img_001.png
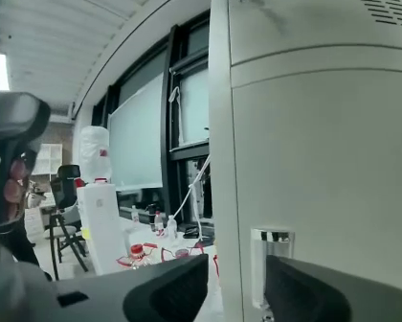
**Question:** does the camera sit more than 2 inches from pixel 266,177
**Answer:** Yes.

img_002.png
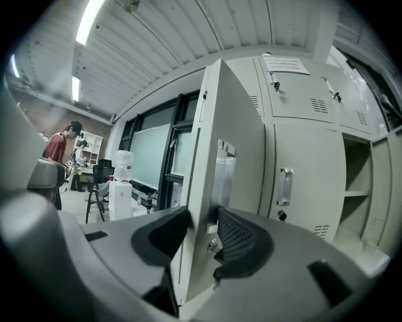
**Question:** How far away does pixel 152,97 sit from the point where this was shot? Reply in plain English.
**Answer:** Around 68.1 inches.

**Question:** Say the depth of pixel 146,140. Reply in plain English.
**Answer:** 78.3 inches, roughly.

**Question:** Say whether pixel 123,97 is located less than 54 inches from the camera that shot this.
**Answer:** No.

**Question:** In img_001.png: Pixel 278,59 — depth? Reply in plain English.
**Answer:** That's 4.6 inches.

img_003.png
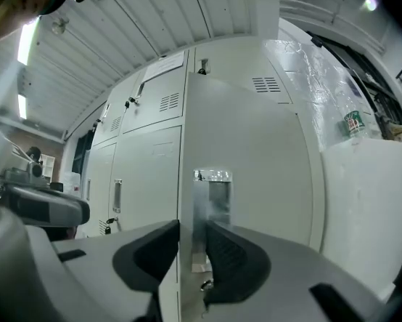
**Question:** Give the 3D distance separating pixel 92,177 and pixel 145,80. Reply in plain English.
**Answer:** I'd say 20.7 inches.

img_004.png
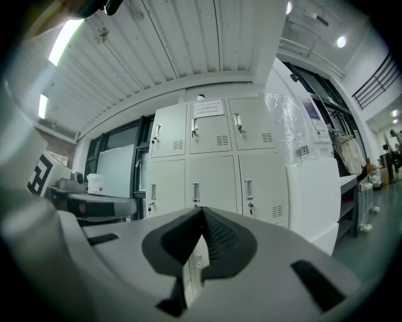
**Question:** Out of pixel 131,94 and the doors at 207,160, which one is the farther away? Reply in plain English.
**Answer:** pixel 131,94

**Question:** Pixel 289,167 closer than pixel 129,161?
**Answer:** Yes.

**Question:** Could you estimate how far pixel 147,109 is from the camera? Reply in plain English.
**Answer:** The depth is 62.9 inches.

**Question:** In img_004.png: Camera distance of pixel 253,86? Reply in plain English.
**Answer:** Estimated at 46.3 inches.

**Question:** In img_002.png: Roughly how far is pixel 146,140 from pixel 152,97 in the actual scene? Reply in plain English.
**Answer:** Around 39.2 inches.

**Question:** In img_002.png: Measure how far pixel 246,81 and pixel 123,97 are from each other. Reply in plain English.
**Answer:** About 131.0 inches, straight-line.

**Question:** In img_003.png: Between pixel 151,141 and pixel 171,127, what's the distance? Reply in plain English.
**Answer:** Best guess: 2.9 inches.

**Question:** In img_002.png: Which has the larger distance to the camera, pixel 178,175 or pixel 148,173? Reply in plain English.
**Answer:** Pixel 148,173 is the farther one.

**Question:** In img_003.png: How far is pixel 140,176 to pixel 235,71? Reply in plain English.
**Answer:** Just about 16.8 inches.

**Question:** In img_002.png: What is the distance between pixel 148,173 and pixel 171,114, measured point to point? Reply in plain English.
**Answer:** Somewhere around 51.2 inches.

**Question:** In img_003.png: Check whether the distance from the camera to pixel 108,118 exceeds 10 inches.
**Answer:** Yes.

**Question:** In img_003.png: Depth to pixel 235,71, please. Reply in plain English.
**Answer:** Its depth is about 11.3 inches.

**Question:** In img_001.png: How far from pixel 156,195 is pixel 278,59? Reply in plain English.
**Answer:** About 62.6 inches apart.

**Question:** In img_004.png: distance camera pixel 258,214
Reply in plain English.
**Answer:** About 17.3 inches.

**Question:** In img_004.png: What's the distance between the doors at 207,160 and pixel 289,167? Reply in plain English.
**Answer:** My estimate is 20.4 inches.

